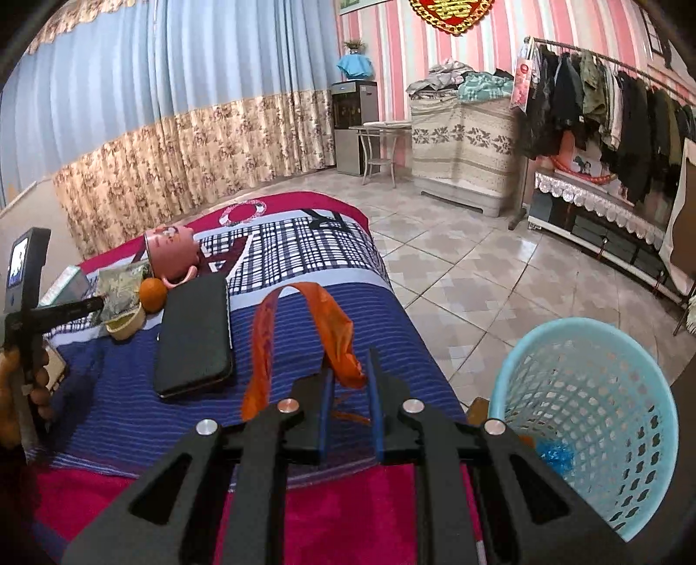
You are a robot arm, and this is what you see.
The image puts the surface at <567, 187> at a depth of 3.8 feet.
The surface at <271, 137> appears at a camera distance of 7.5 feet.
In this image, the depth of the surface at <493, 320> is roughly 2.9 feet.
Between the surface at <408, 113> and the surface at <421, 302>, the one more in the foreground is the surface at <421, 302>.
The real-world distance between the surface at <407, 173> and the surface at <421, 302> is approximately 5.8 feet.
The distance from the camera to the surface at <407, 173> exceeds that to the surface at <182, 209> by 1.0 feet.
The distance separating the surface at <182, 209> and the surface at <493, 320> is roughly 8.1 feet.
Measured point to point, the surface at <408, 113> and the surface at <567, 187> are 5.3 feet apart.
